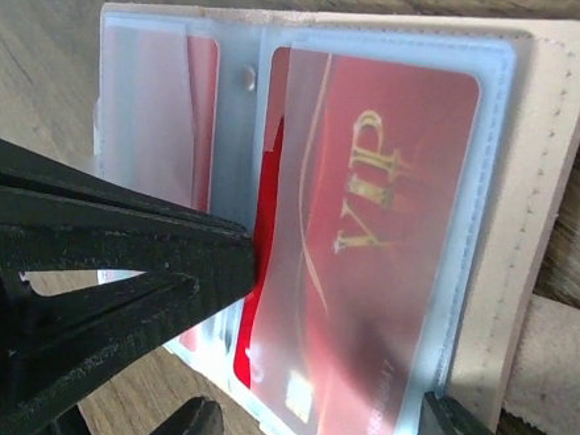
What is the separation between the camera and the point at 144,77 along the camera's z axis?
6.05 inches

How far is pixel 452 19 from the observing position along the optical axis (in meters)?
0.088

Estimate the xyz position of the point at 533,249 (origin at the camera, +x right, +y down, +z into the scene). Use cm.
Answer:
(3.7, 0.5, 7.7)

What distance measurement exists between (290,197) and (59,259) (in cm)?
4.9

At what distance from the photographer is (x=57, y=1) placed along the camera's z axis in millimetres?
226

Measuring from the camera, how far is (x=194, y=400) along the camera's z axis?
0.086m

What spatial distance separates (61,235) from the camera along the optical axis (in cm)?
10.0

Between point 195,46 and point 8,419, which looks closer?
point 8,419

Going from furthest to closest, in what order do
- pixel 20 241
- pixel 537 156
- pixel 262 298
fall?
1. pixel 262 298
2. pixel 20 241
3. pixel 537 156

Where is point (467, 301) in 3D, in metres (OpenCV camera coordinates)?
(0.030, 0.014, 0.084)

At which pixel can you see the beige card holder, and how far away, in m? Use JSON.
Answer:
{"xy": [554, 189], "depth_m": 0.074}

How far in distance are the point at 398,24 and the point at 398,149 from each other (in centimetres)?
2.4

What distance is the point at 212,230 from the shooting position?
0.122 meters

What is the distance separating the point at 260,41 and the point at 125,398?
160mm

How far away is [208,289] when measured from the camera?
4.80 inches

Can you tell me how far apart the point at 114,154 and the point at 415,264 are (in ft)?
0.383

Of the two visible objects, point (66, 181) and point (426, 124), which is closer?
point (426, 124)

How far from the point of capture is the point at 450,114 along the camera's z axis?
0.084m

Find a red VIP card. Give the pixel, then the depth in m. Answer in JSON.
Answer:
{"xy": [369, 228], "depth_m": 0.098}
